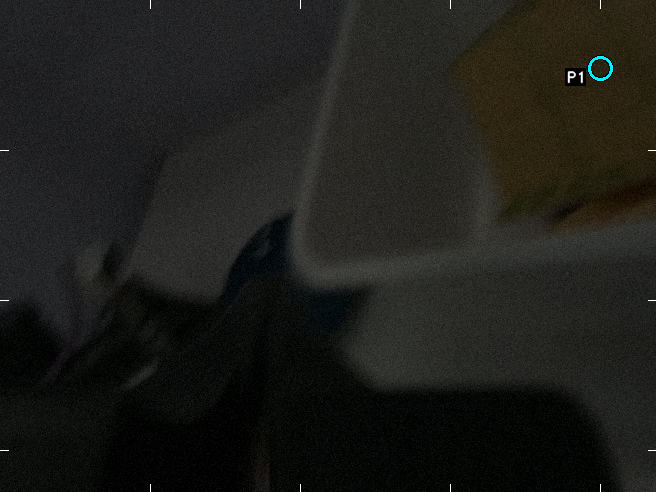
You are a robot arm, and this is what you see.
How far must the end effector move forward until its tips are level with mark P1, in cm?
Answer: 15.6 centimeters
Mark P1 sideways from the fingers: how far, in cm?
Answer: Right by 16.4 centimeters
